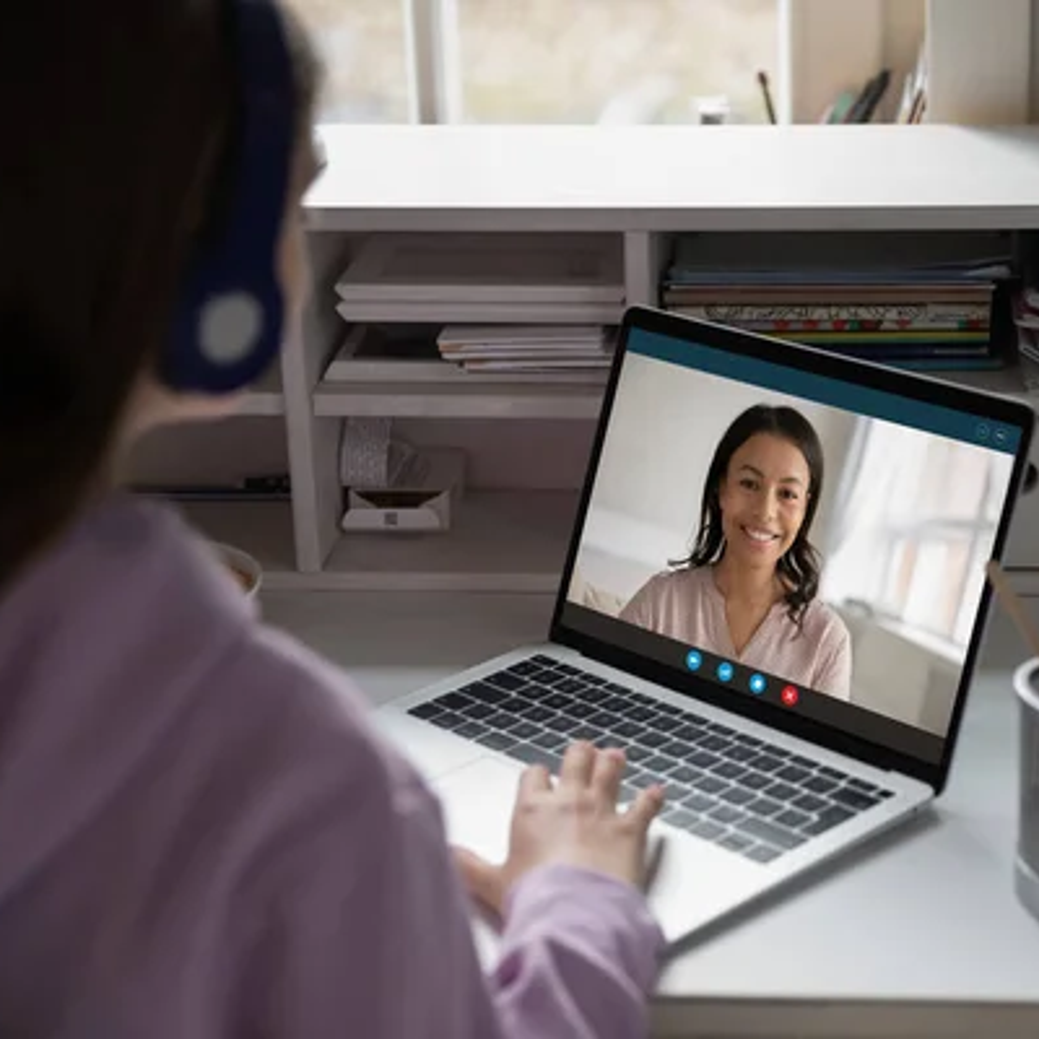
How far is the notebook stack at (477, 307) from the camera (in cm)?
165.2
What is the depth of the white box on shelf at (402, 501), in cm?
174.7
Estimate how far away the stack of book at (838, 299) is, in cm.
163.5
